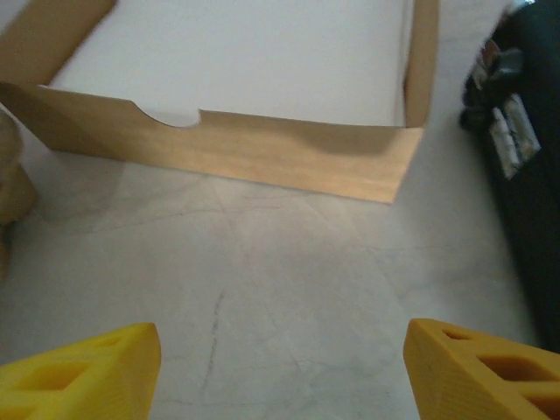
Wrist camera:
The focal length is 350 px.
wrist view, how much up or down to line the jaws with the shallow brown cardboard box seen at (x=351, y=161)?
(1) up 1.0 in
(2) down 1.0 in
1
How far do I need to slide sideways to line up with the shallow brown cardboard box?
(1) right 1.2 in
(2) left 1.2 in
1
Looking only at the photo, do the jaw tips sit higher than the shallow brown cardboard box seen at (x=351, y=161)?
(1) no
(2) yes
1
